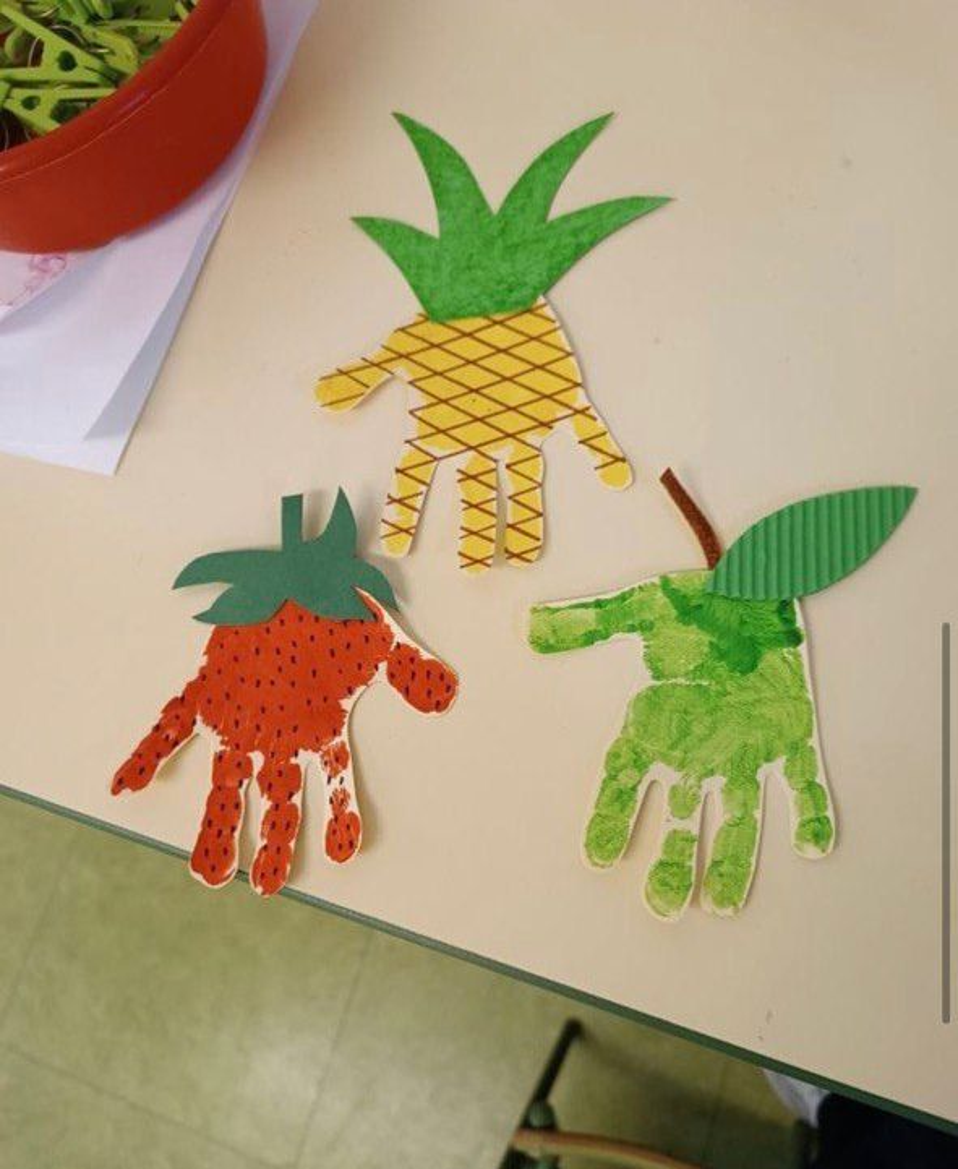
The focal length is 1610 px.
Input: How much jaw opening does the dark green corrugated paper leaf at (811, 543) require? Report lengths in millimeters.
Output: About 34 millimeters, judging by the image.
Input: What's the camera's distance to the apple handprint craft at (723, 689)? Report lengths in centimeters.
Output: 60.0 centimeters.
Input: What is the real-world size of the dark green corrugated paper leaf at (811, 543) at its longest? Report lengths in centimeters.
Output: Approximately 8.7 centimeters.
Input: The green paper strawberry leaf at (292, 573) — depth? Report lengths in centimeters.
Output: Estimated at 64.1 centimeters.
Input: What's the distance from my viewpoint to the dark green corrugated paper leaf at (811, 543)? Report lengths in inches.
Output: I'd estimate 24.0 inches.
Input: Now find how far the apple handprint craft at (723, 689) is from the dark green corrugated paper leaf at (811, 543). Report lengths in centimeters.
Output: I get 6.6 centimeters.
